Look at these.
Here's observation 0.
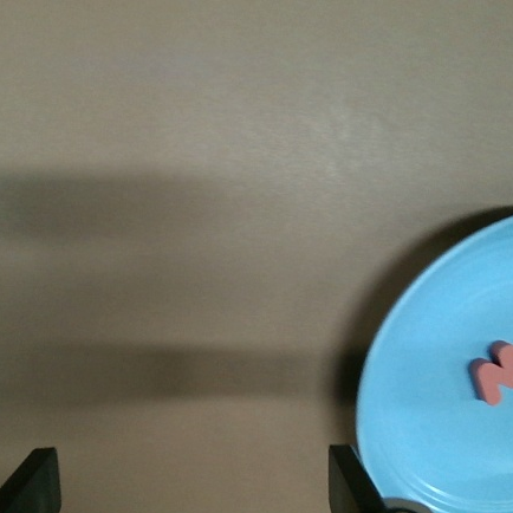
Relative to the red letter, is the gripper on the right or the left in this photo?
left

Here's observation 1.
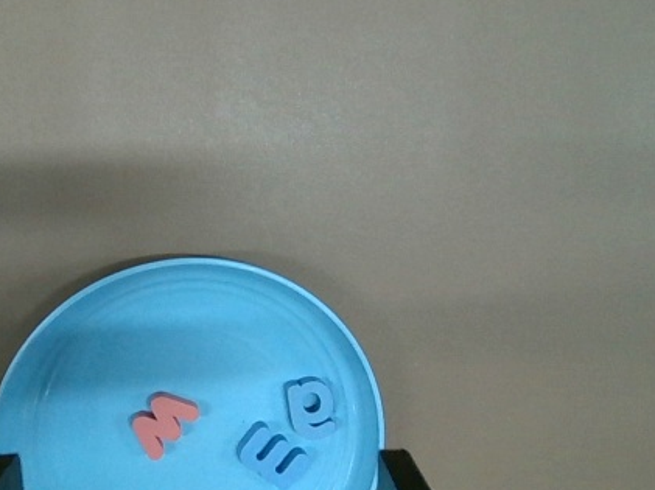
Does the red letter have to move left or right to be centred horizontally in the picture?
right

